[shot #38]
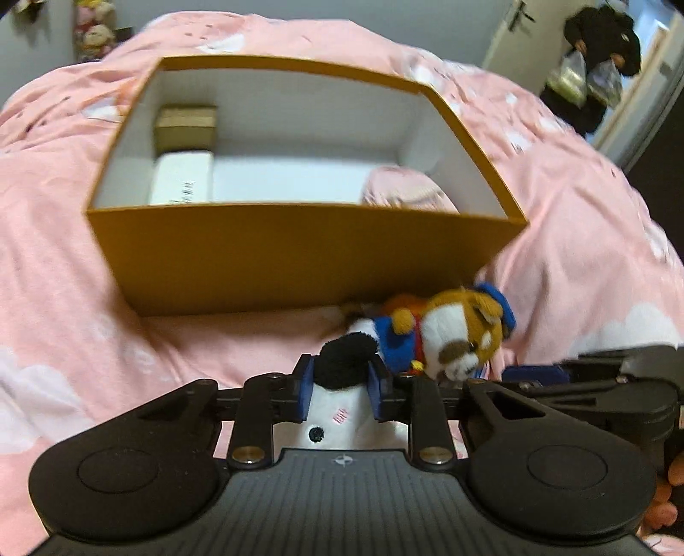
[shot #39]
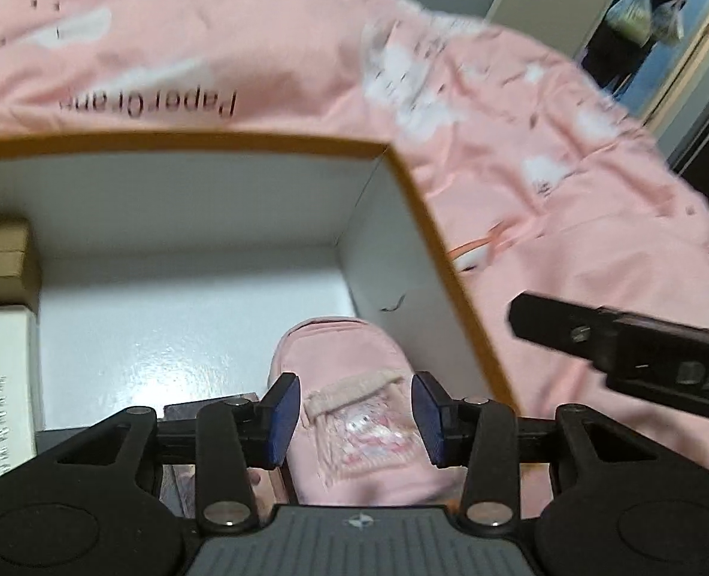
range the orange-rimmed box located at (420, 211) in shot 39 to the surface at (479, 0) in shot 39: 209 centimetres
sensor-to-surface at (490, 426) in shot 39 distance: 9 centimetres
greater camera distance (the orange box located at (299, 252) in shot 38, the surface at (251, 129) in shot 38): the surface at (251, 129) in shot 38
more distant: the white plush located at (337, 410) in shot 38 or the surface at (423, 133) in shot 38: the surface at (423, 133) in shot 38
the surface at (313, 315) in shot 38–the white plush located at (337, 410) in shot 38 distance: 12 centimetres
